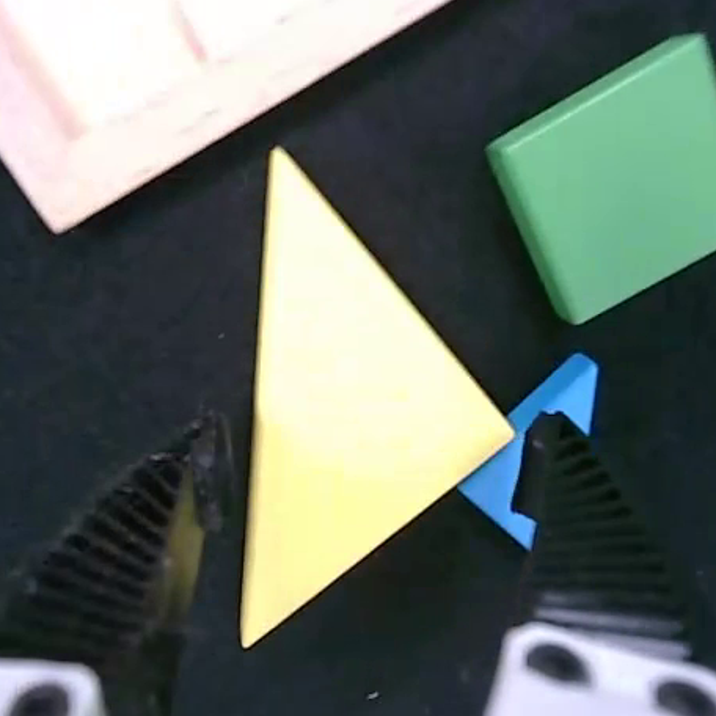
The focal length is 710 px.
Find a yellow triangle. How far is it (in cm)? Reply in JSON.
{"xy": [341, 407], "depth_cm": 13.3}
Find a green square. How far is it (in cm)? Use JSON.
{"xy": [624, 170], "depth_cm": 12.1}
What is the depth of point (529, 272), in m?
0.13
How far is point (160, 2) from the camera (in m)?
0.11
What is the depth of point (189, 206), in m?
0.12
